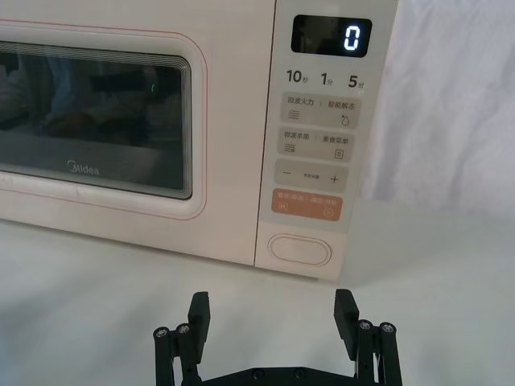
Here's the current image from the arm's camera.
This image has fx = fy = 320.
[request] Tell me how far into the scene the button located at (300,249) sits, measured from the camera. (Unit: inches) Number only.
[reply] 11.4
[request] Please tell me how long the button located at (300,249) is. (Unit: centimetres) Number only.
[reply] 5.8
